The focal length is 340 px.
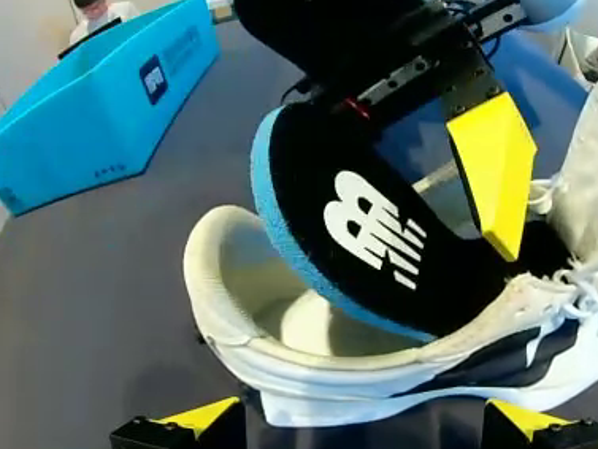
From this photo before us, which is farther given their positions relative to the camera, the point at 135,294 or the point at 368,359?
the point at 135,294

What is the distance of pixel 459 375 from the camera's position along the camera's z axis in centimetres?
11.2

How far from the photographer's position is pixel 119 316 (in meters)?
0.242

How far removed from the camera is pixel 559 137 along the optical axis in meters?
0.298

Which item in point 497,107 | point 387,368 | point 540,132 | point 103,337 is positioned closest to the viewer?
point 497,107

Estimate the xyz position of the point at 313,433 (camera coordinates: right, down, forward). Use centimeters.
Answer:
(0.4, 11.7, 16.3)

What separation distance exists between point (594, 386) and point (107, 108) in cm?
48.0

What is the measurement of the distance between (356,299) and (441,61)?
9.9 centimetres

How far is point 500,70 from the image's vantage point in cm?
41.8

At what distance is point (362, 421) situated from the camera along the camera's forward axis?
0.159 metres

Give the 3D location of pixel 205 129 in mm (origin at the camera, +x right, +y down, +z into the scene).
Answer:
(-118, -119, 395)

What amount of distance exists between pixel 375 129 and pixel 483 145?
74 mm

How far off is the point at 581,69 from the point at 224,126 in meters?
1.839

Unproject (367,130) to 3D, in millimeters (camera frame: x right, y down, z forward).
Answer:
(30, -44, 149)

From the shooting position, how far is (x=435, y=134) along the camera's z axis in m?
0.318

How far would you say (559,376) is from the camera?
0.388 feet

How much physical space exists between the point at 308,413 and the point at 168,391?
10.2cm

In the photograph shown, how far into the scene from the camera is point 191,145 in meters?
0.377

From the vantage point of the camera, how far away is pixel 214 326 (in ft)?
0.356

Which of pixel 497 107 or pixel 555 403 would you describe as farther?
pixel 555 403

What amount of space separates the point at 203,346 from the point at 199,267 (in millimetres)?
129

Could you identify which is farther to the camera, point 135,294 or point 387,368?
point 135,294

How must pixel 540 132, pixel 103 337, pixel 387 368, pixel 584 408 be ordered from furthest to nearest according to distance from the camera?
pixel 540 132, pixel 103 337, pixel 584 408, pixel 387 368
